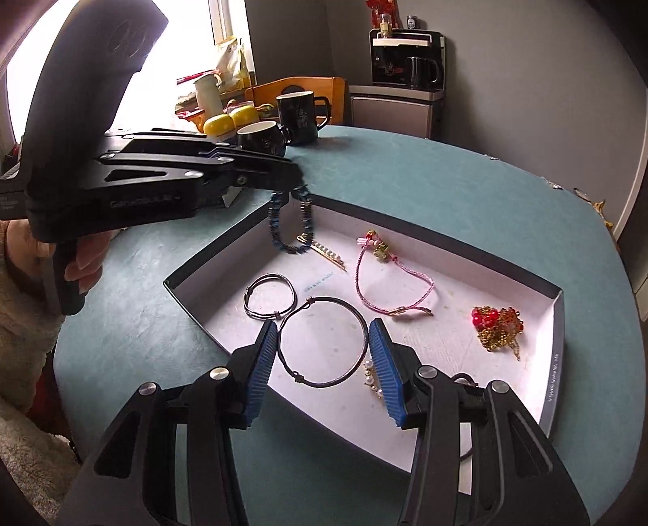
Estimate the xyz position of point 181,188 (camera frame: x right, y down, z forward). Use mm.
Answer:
(-56, -29, 83)

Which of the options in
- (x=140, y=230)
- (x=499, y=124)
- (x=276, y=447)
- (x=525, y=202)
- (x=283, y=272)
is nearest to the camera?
(x=276, y=447)

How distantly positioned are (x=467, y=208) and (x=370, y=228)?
0.161 metres

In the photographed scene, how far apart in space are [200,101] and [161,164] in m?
0.624

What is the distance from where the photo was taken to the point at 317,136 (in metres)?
0.513

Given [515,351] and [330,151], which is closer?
[515,351]

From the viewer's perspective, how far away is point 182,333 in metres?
0.190

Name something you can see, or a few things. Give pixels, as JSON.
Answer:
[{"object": "black cord bangle", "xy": [322, 342]}, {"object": "dark blue bead bracelet", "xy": [290, 221]}, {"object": "shallow box", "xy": [557, 320]}]

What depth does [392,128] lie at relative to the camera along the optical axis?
0.981 metres

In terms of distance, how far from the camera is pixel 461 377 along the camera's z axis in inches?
5.45

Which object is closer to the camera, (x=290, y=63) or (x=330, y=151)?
(x=330, y=151)

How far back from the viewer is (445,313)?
18.1 cm

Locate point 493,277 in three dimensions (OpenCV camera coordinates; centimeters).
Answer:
(14.5, 1.2, 17.7)

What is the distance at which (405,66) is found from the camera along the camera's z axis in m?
0.935

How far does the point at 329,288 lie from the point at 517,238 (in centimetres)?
24.3

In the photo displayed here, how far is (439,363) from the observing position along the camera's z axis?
153 mm

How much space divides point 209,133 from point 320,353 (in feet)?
1.424

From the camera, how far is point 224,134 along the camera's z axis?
397 mm
